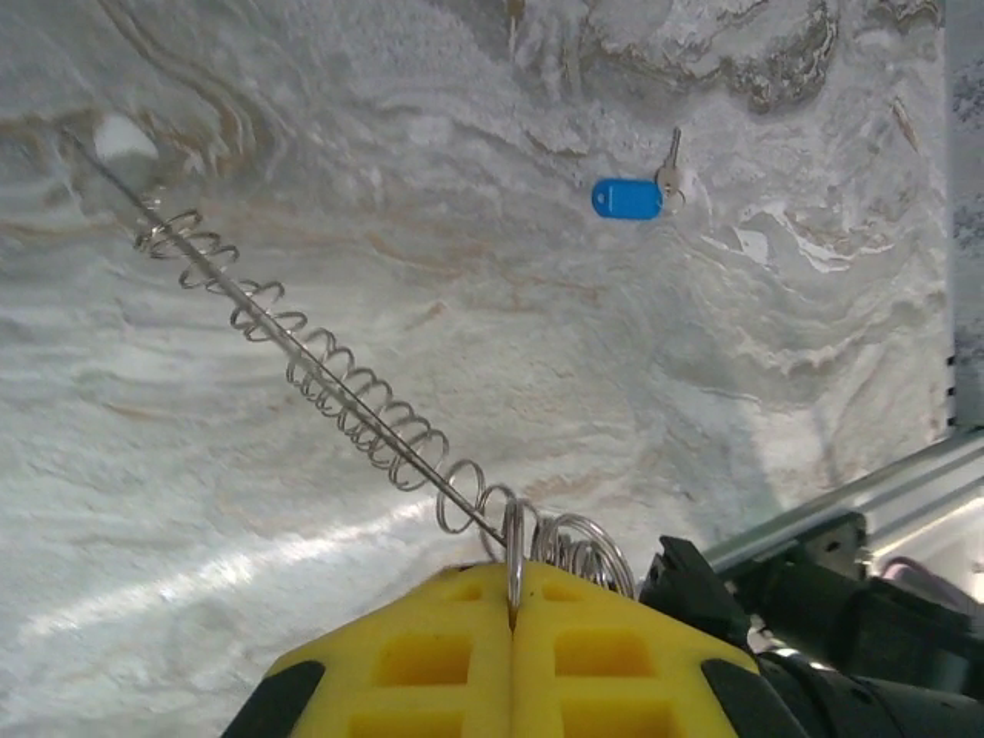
Before approaching the blue key, how far must I move horizontally and vertically to be lined up (mm)?
Go 63 millimeters to the right and 11 millimeters up.
Moving forward 130 millimeters along where it's aimed, does the hand stay short of the blue key?
yes
